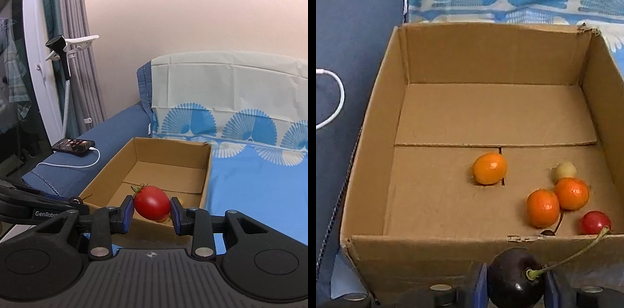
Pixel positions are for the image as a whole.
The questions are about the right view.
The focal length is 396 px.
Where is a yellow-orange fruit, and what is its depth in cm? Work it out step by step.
Position in the image: (490, 168)
Edge pixels: (472, 169), (506, 169)
Span in pixels = 506 - 472 = 34 px
True span ≈ 3.9 cm
Distance from the camera = focal length × true span / span in pixels = 396 × 3.9 / 34 = 45.4 cm
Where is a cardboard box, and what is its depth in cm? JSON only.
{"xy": [422, 261], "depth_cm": 30.2}
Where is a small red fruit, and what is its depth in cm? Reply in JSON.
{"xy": [594, 223], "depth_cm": 40.2}
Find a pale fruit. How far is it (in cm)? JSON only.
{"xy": [565, 170], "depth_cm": 45.5}
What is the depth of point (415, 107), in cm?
53.3
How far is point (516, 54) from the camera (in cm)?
54.7
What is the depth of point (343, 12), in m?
0.497
